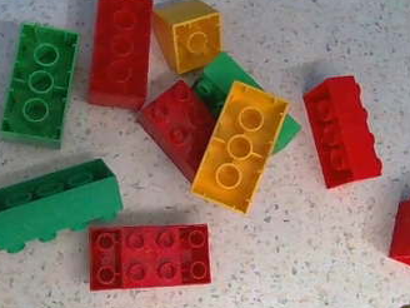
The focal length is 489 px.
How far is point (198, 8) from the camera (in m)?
0.29
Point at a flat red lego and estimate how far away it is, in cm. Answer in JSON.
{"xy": [149, 256], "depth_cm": 25.3}
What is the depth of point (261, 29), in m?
0.33
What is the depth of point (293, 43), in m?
0.33
